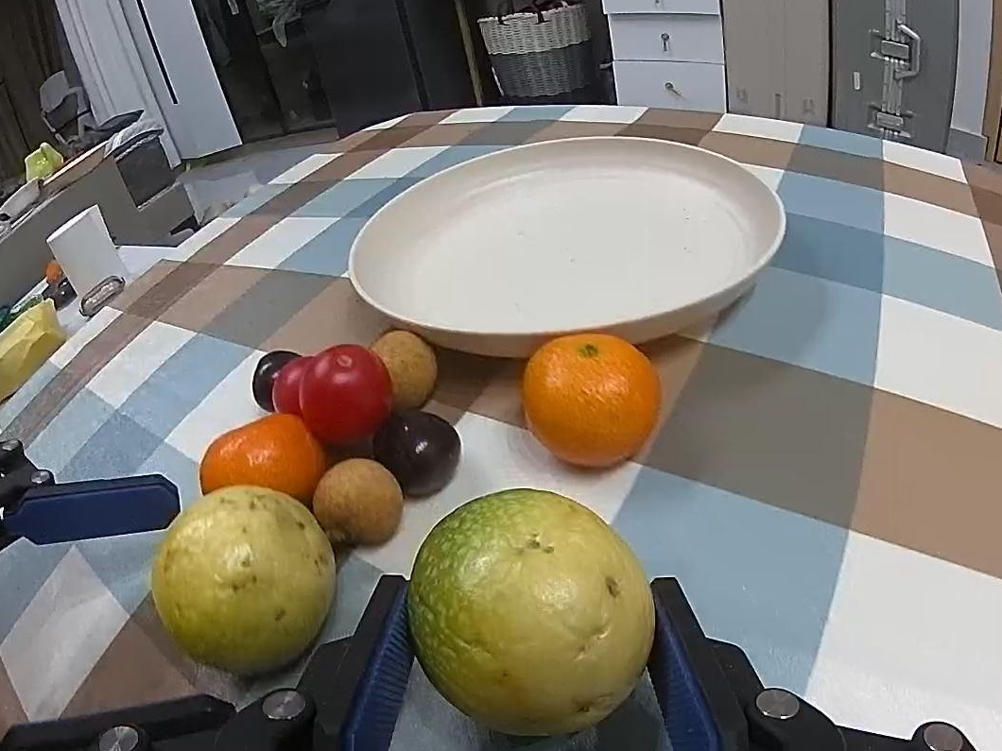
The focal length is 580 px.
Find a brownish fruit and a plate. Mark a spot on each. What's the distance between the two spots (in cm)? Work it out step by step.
Brownish fruit: pixel (356, 505), depth ≈ 15.3 cm
Plate: pixel (513, 249), depth ≈ 26.9 cm
Difference in the image plane ≈ 11.9 cm
Depth difference = 26.9 - 15.3 = 11.6 cm
Total distance = √(difference in the image plane² + depth difference²) = √(11.9² + 11.6²) = 16.6 cm
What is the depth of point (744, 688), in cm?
8.5
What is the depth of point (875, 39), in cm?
95.9
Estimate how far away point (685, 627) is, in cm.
10.0
